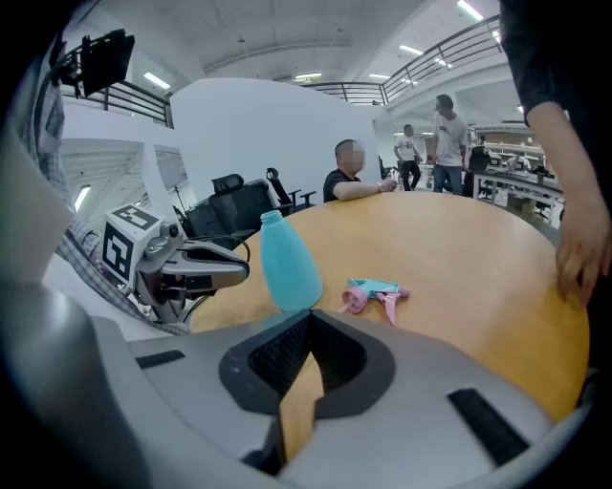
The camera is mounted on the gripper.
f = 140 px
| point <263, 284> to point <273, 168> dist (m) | 1.95 |
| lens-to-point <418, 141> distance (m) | 4.62 |
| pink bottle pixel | not in view |
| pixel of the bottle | <286, 265> |
